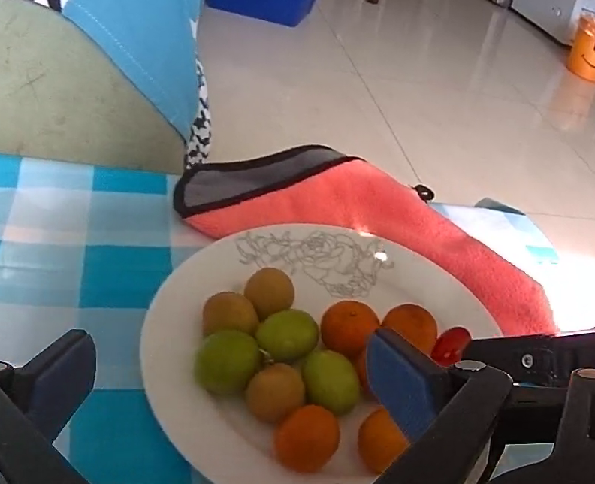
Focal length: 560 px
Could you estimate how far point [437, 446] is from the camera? 0.08 m
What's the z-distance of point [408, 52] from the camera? 1.79 m
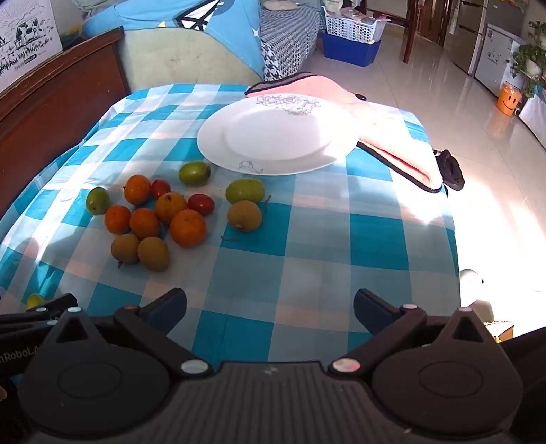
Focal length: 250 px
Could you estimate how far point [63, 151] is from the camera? 0.33 m
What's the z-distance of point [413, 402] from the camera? 0.04 m
